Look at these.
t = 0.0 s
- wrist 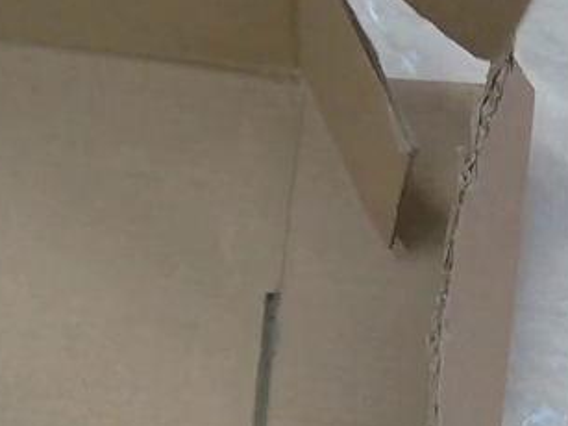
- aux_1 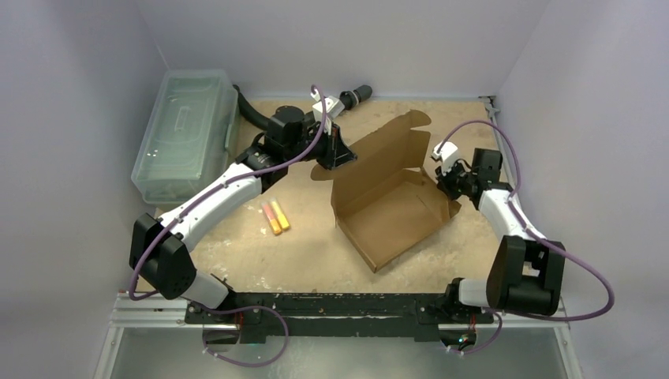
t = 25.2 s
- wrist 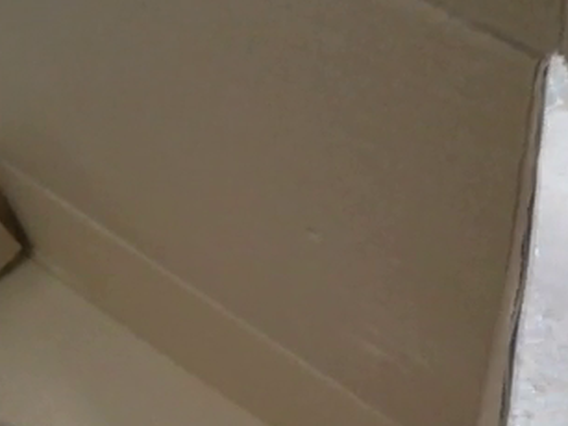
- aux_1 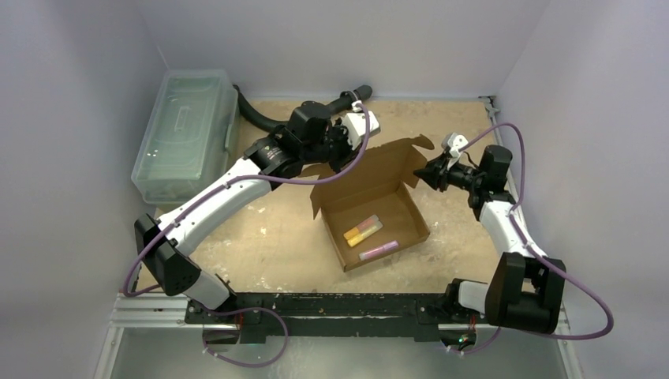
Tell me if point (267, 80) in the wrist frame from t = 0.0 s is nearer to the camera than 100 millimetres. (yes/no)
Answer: no
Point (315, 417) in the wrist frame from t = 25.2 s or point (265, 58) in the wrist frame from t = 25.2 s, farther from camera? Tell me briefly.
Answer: That's point (315, 417) in the wrist frame from t = 25.2 s.
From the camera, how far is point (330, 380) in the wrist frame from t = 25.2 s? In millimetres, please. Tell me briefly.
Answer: Estimated at 265 millimetres.
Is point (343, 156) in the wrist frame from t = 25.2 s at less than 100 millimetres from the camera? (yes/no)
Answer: no
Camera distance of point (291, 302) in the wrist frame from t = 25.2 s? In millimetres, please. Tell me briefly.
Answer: I'd say 244 millimetres.
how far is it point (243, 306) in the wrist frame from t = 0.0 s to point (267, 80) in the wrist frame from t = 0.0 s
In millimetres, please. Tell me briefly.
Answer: I get 62 millimetres.
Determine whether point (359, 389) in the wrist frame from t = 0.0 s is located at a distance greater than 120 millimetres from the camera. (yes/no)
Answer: yes
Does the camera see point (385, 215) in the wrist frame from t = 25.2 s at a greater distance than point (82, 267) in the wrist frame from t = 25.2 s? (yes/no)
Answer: no
